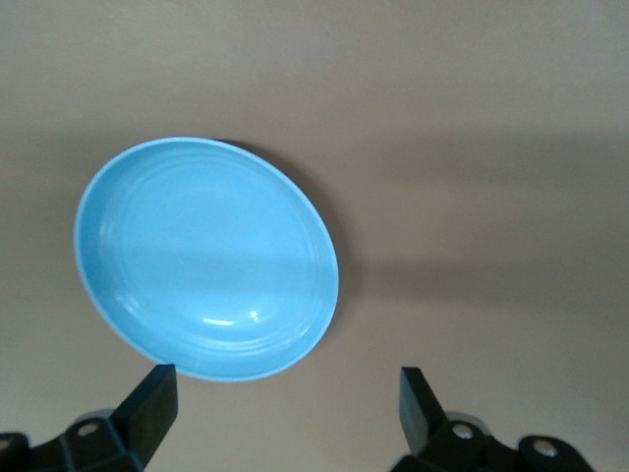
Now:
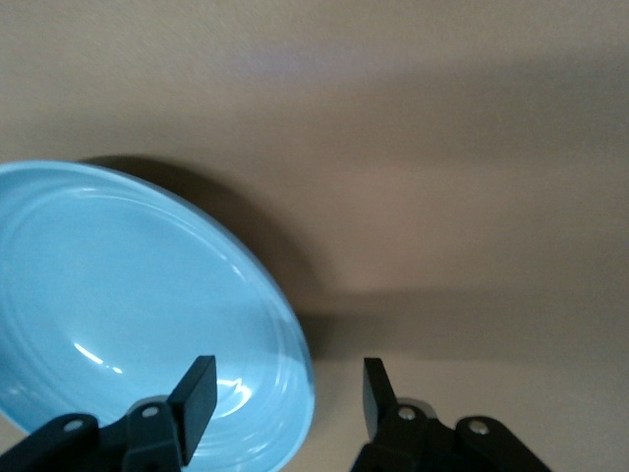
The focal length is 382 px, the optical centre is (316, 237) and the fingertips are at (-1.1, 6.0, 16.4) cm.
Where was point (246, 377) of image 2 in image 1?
[285, 304]
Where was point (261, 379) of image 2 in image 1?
[297, 308]
